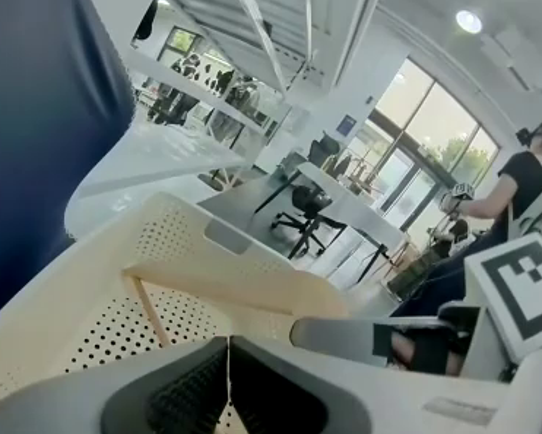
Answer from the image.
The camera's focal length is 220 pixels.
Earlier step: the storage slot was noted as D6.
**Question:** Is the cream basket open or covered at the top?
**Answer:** The cream basket is open at the top.

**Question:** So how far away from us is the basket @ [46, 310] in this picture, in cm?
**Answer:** 10 cm

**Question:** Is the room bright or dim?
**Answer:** The room is bright, with daylight coming through large windows.

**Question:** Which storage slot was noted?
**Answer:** The storage slot noted was D6.

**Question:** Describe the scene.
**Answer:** A gripper is held over a cream plastic basket with round holes in its sides. Behind it is a bright room with white tables, a dark office chair and large windows. A person in dark clothing is at the right, near a black-and-white marker.

